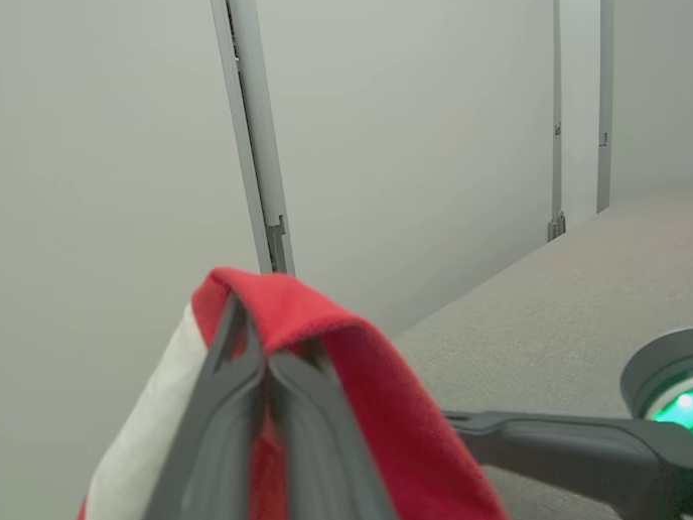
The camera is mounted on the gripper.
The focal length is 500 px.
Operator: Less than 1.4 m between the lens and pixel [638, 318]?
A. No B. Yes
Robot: B.
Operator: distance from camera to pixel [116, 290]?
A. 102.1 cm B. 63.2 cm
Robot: B.
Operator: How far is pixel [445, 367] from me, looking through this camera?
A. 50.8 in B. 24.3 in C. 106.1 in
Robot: B.
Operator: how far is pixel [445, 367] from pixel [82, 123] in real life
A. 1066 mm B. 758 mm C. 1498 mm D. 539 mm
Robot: D.
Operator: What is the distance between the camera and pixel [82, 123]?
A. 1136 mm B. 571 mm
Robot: B.
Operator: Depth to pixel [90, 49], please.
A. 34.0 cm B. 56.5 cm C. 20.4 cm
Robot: B.
